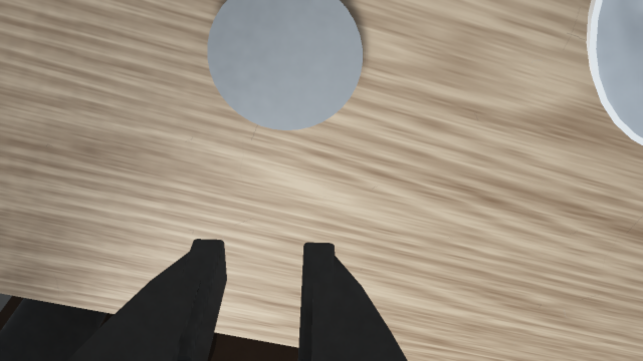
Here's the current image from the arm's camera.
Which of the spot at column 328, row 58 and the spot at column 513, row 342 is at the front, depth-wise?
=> the spot at column 328, row 58
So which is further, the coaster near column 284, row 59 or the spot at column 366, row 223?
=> the spot at column 366, row 223
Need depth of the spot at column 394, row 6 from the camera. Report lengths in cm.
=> 25.8 cm
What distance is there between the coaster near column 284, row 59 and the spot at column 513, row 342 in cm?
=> 29.4 cm
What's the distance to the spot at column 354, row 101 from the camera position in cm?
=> 28.5 cm
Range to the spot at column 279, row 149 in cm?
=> 30.1 cm
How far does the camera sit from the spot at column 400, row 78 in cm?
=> 27.9 cm
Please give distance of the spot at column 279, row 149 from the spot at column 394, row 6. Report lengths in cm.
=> 10.7 cm
